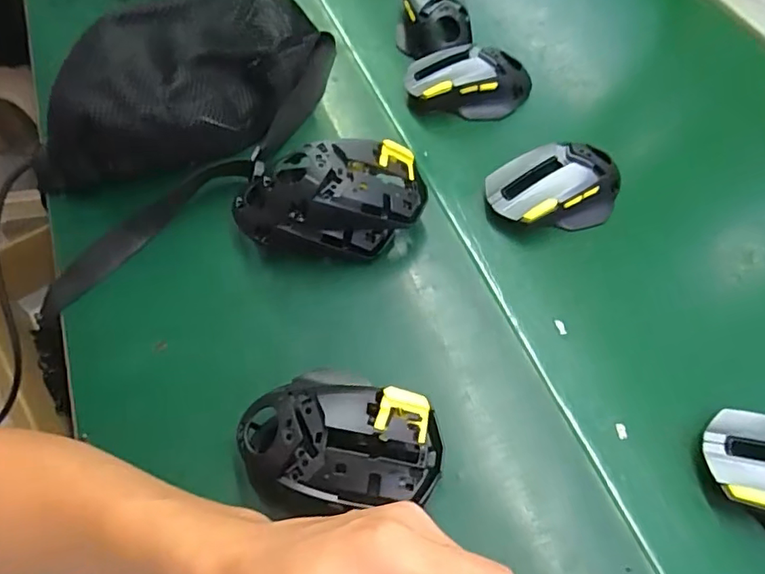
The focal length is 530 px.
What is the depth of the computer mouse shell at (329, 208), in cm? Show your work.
Endpoints: (234, 201), (427, 201)
True size ≈ 14.4 cm
Apparent size = 427 − 234 = 193 px
Depth = focal length × true size ÷ apparent size = 530 × 14.4 ÷ 193 = 39.5 cm
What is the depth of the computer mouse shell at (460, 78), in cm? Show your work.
Endpoints: (406, 74), (531, 91)
True size ≈ 11.8 cm
Apparent size = √((531 − 406)² + (91 − 74)²) = 126 px
Depth = focal length × true size ÷ apparent size = 530 × 11.8 ÷ 126 = 49.6 cm
